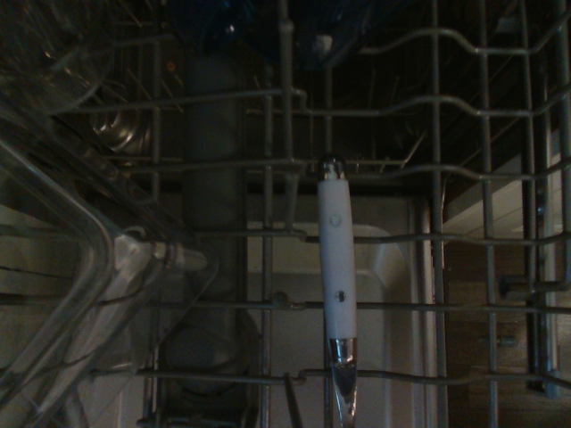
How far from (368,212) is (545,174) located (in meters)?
0.367

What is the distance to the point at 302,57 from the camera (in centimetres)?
21.9

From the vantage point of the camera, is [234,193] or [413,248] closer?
[234,193]

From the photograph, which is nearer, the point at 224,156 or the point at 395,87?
the point at 224,156

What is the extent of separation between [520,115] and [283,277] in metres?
0.382

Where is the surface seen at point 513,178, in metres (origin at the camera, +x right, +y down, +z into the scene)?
(0.116, -0.015, 0.278)

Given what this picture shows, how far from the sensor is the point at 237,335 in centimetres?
25.9

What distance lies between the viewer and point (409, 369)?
0.592 m

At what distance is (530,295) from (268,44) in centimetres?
20.0

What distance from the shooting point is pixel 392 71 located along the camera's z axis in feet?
1.782

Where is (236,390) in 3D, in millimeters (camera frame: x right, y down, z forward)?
(-24, 88, 263)

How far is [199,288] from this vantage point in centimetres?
24.1

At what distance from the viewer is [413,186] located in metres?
0.637

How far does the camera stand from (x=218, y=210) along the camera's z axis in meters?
0.252

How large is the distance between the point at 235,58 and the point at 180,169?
0.059m

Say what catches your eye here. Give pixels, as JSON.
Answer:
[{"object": "clear glass container", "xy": [72, 295]}]

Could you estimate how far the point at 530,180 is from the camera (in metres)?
0.288
